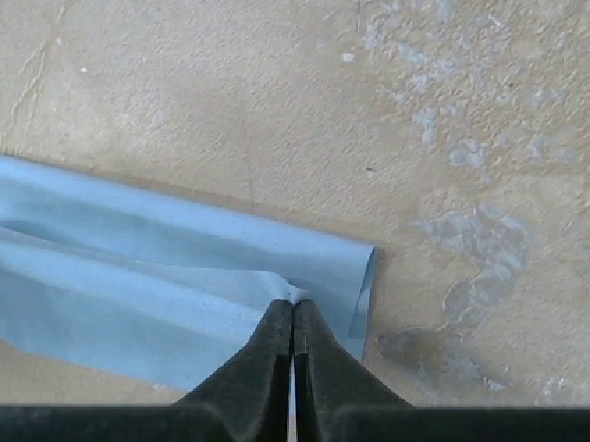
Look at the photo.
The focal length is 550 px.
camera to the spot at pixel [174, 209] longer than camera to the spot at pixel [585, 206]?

Yes

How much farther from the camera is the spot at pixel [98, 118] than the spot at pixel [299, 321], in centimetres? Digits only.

5

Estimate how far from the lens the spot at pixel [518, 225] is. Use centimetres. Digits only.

15

